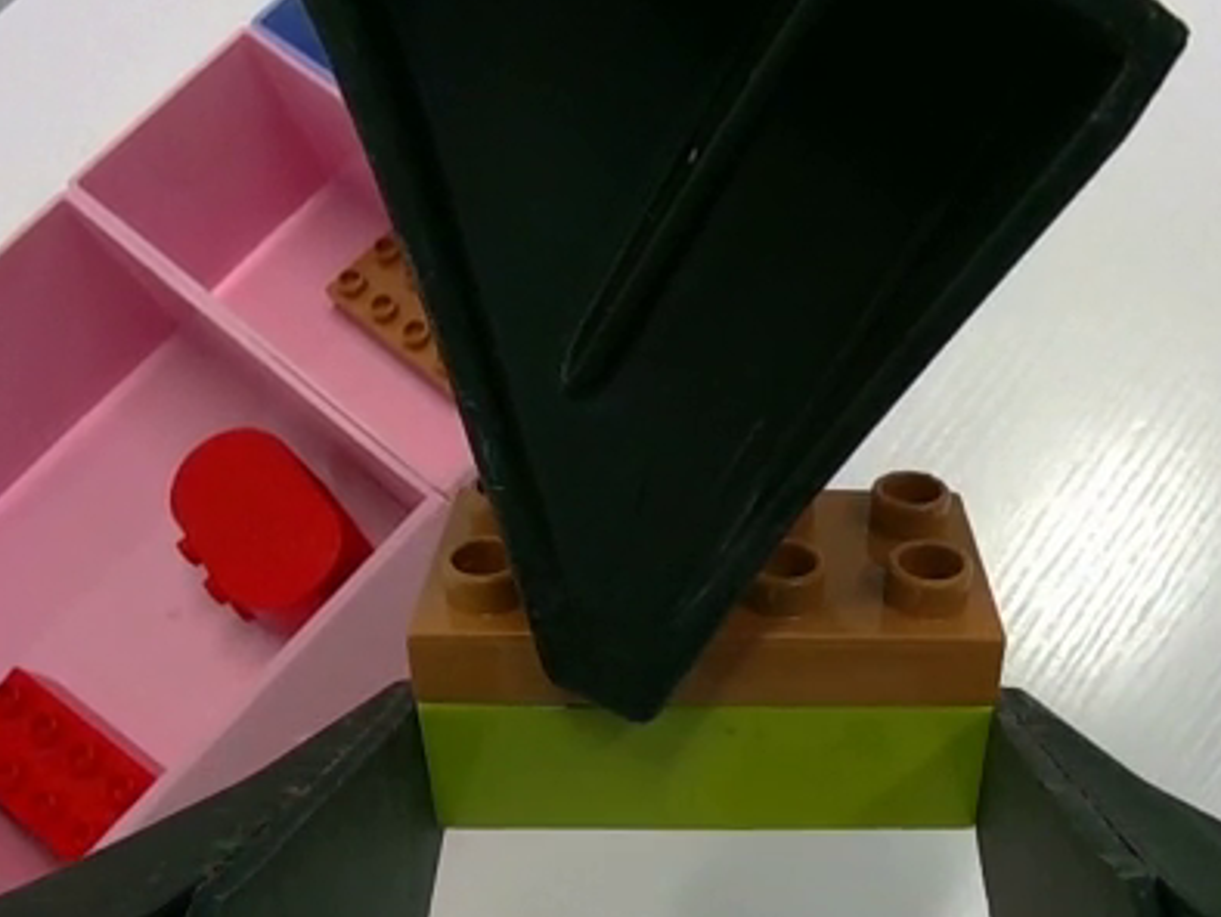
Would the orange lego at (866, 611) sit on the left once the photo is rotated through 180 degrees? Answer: yes
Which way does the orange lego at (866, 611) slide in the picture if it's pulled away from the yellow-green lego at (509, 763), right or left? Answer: right
